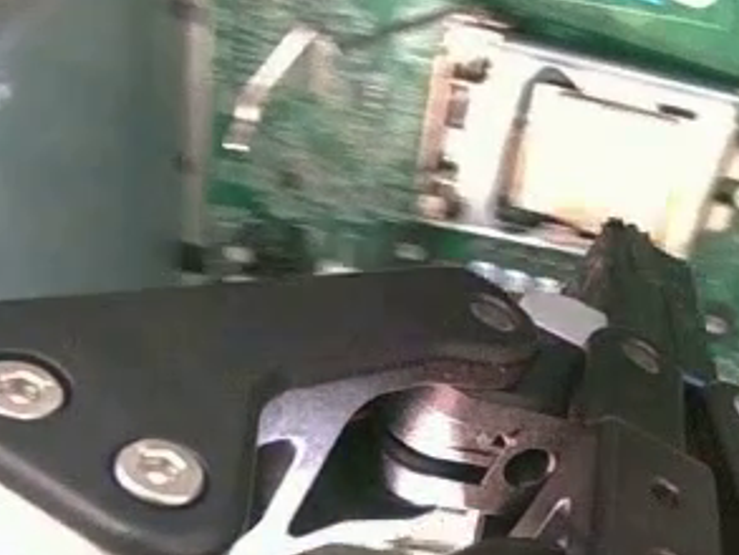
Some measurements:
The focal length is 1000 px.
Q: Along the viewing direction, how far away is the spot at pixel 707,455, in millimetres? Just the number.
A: 115
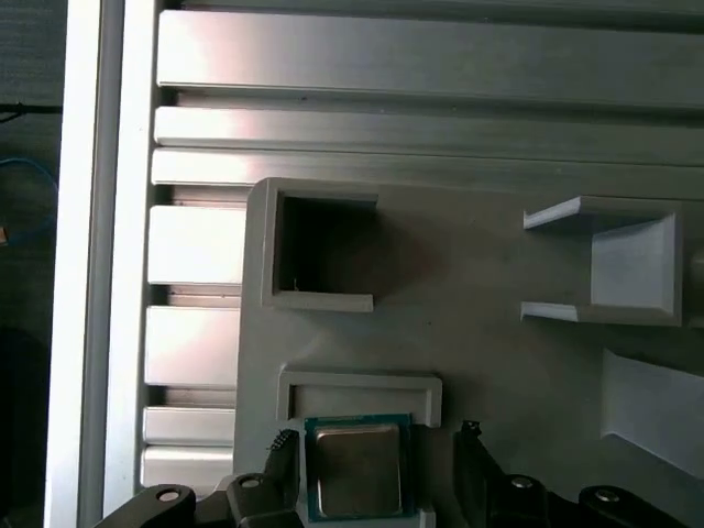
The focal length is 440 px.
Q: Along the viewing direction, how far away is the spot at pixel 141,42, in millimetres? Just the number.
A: 175
